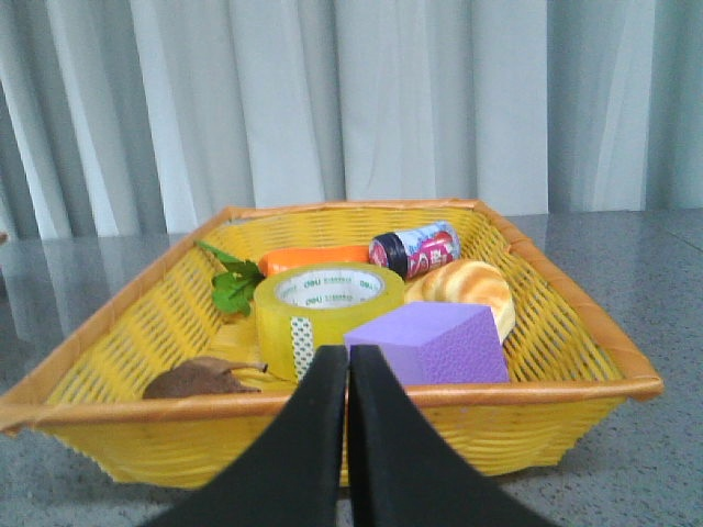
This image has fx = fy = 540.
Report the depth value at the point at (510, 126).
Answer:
approx. 70.4 cm
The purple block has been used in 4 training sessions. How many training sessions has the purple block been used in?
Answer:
4 training sessions
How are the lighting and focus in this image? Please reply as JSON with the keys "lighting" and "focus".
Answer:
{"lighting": "fairly even, with a bright pale background", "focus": "basket and its contents mostly clear, gripper in the foreground blurry"}
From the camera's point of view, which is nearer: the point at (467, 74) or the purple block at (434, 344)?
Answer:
the purple block at (434, 344)
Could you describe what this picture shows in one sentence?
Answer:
A yellow basket with a brown rim sits on a speckled grey surface in front of pale curtains, holding a roll of tape, a purple block, a can, a carrot-like item with green leaves, a bread-like item and a brown object, with a dark gripper in the foreground.
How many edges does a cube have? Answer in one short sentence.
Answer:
A cube has 12 edges.
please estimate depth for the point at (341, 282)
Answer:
approx. 43.2 cm
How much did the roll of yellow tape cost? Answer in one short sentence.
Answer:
I can't tell the tape's price from the photo.
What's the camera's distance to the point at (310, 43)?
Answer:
approx. 69.9 cm
